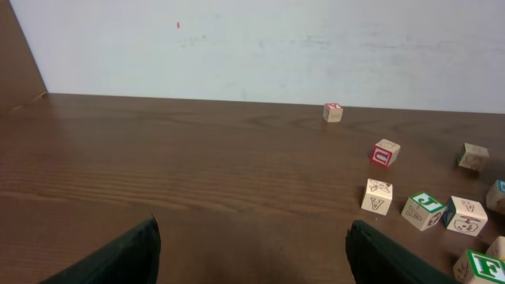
In terms of horizontal position, does the gripper sit left of the pale block near [377, 198]? Write 1 for yes and 0 for no.
Answer:
1
Would the red-faced cube near [387, 149] come within reach after the fingertips travel 0.6 m straight toward it? Write 1 for yes and 0 for no.
Answer:
1
The green-faced cube near [423, 209] left or right of gripper?
Answer:
Right.
In the image, going from the pale block near [377, 198] to the red-faced cube near [387, 149], is the direction up or down?
Answer:
Up.
